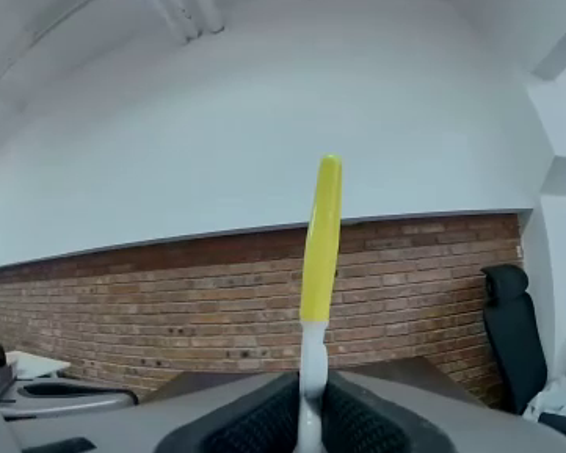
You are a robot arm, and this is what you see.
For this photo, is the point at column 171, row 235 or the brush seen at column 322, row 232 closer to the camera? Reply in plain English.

In the comparison between the point at column 171, row 235 and the brush seen at column 322, row 232, the closer to the camera is the brush seen at column 322, row 232.

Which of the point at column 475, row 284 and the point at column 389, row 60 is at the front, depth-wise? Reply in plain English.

Of the point at column 475, row 284 and the point at column 389, row 60, the camera is closer to the point at column 475, row 284.

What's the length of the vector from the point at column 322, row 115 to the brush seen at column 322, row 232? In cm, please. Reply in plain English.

The Euclidean distance from the point at column 322, row 115 to the brush seen at column 322, row 232 measures 111.4 cm.

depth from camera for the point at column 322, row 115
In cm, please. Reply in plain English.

From where the picture was taken, the point at column 322, row 115 is about 107.6 cm away.

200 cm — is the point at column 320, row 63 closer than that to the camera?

Yes.

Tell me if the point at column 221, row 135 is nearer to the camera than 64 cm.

No.

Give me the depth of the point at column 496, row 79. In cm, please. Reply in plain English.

Seen from the camera, the point at column 496, row 79 lies at a depth of 99.4 cm.

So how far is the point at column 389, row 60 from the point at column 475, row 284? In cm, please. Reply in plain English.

The actual distance between the point at column 389, row 60 and the point at column 475, row 284 is close to 129.0 cm.

